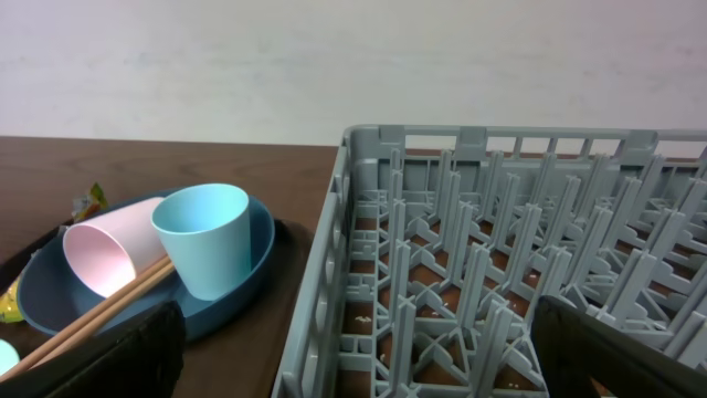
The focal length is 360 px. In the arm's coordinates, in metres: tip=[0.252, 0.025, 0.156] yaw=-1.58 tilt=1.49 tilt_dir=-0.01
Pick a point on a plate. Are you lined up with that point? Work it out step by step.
Plate: at (55, 299)
Spot straight below the gripper: below the image
Gap right in the image ≈ -0.242 m
Gap up in the image ≈ 0.143 m
Image right, in the arm's axes = (cos(yaw), sin(yaw)) = (cos(-1.58), sin(-1.58)) = (-0.009, -1.000)
Image up, in the arm's axes = (-sin(yaw), cos(yaw)) = (1.000, -0.009)
Move = gap right · image right + gap up · image up = -0.242 · (-0.009, -1.000) + 0.143 · (1.000, -0.009) = (0.145, 0.241) m
Target = tip + move = (0.252, 0.025) + (0.145, 0.241) = (0.397, 0.266) m
Length of the move = √(0.145² + 0.241²) = 0.281 m
Lined up (within 0.02 m)? 0.281 ≥ 0.02, so no
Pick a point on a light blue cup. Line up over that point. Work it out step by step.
Light blue cup: at (200, 216)
Spot straight below the gripper: below the image
Gap right in the image ≈ -0.135 m
Gap up in the image ≈ 0.199 m
Image right, in the arm's axes = (cos(yaw), sin(yaw)) = (cos(-1.58), sin(-1.58)) = (-0.009, -1.000)
Image up, in the arm's axes = (-sin(yaw), cos(yaw)) = (1.000, -0.009)
Move = gap right · image right + gap up · image up = -0.135 · (-0.009, -1.000) + 0.199 · (1.000, -0.009) = (0.200, 0.133) m
Target = tip + move = (0.252, 0.025) + (0.200, 0.133) = (0.452, 0.158) m
Length of the move = √(0.200² + 0.133²) = 0.240 m
Already lined up (within 0.02 m)? 0.240 ≥ 0.02, so no
